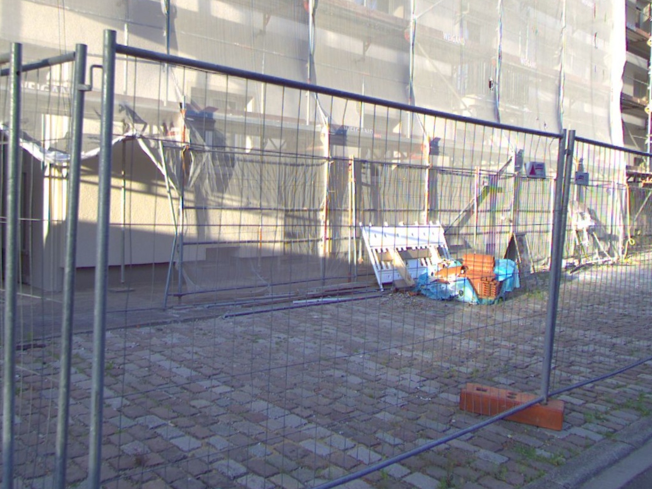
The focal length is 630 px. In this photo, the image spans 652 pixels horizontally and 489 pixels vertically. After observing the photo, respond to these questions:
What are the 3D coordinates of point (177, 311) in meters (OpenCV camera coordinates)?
(-1.75, 0.75, 7.25)

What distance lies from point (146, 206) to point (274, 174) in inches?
105

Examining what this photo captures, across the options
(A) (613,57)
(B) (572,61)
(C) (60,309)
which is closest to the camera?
(C) (60,309)

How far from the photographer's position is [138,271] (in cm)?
925

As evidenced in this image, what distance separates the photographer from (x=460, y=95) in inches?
581

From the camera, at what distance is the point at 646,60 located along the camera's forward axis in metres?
23.4

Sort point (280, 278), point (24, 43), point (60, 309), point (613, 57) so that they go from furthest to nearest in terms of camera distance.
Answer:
1. point (613, 57)
2. point (280, 278)
3. point (60, 309)
4. point (24, 43)

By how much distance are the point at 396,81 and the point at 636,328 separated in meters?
7.08

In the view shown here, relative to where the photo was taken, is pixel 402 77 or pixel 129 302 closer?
pixel 129 302

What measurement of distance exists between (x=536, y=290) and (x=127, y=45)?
9676 millimetres

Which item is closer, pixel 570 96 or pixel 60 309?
pixel 60 309

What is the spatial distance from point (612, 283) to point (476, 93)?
492cm

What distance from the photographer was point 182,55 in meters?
2.21

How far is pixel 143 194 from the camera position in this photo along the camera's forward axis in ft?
29.9

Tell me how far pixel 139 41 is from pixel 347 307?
653 cm

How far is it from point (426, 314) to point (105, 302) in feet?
13.3

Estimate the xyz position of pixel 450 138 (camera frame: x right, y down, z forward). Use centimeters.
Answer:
(232, -196, 1223)

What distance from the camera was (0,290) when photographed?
316 inches

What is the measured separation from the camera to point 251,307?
7823 mm

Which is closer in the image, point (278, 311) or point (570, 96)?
point (278, 311)

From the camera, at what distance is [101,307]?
729 centimetres

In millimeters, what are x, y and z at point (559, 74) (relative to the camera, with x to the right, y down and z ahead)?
(5538, -3949, 15664)

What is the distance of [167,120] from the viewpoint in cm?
761
